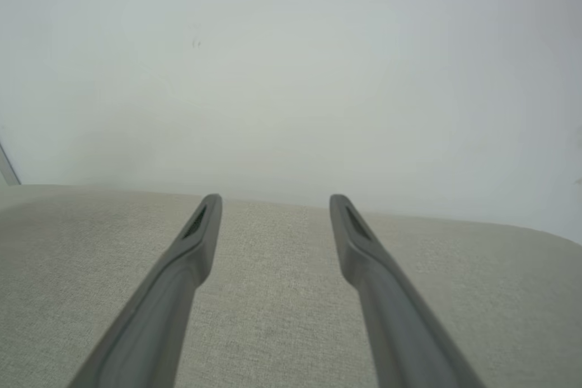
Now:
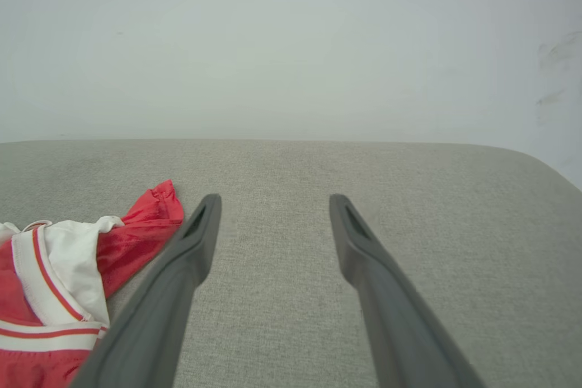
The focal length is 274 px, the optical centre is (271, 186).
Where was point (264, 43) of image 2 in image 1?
[294, 113]
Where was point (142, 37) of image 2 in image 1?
[179, 101]
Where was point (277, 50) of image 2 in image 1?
[307, 121]
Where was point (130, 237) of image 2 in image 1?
hidden
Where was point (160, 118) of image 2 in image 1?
[187, 174]
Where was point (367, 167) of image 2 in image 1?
[401, 252]
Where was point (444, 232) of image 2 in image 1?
[492, 343]
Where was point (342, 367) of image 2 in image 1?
out of view
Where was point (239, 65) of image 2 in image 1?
[269, 132]
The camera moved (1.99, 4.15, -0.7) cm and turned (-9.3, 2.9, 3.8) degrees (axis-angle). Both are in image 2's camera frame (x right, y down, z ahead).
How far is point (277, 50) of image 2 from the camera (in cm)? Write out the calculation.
Same point in image 1: (307, 121)
Lens distortion: small
With the camera's turn undone = (307, 121) rotated by (9.3, -2.9, -3.8) degrees = (288, 70)
Shift in y = 70 - 50 = 20 px
Pixels from centre = 70 - 186 = -116 px
Depth = (focal length * move down - pixels from centre * move ahead) / shift = (274 * 4.15 - (-116) * (-0.7)) / 20 = (1137.1 - 81.2) / 20 = 1055.9 / 20 = 52.8 cm
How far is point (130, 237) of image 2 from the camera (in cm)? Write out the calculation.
Same point in image 1: hidden, so can't triangulate
Depth by eye ~ 24.6 cm
